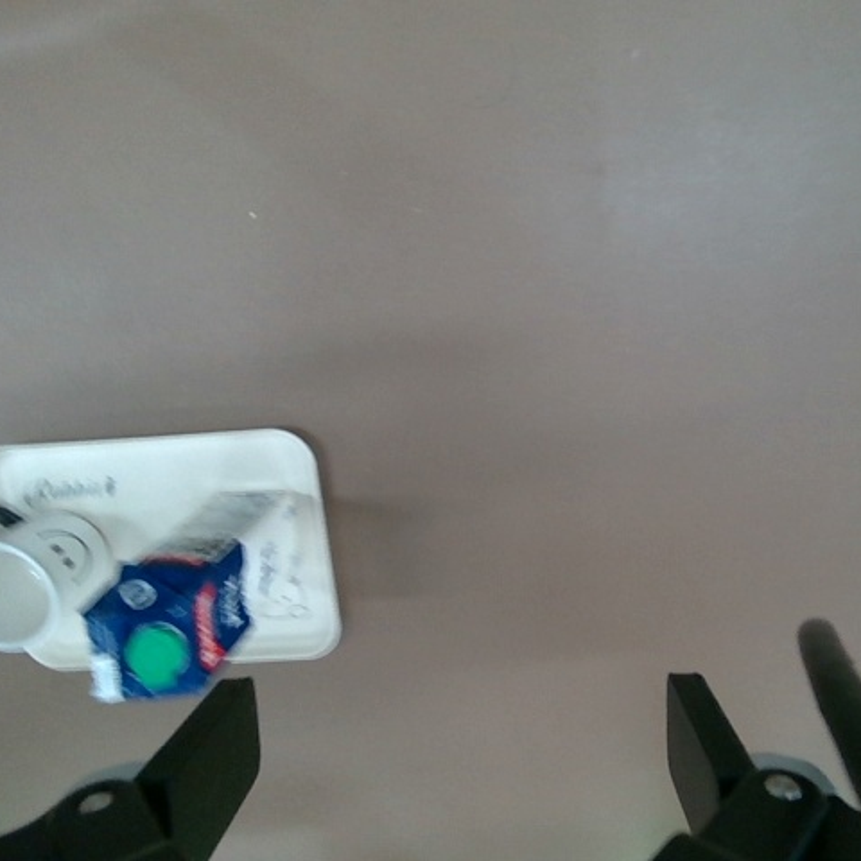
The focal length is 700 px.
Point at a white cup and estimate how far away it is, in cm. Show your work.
Position in the image: (8, 587)
Endpoints: (19, 649), (31, 519)
Size in the image = sqrt((31 - 19)^2 + (649 - 519)^2) = 131 px
Real size ≈ 10.6 cm
Depth = focal length * real size / size in the image = 700 * 10.6 / 131 = 56.6 cm
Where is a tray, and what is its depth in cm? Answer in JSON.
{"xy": [135, 488], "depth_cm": 62.0}
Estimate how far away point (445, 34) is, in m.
0.525
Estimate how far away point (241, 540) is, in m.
0.518
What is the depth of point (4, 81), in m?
0.544
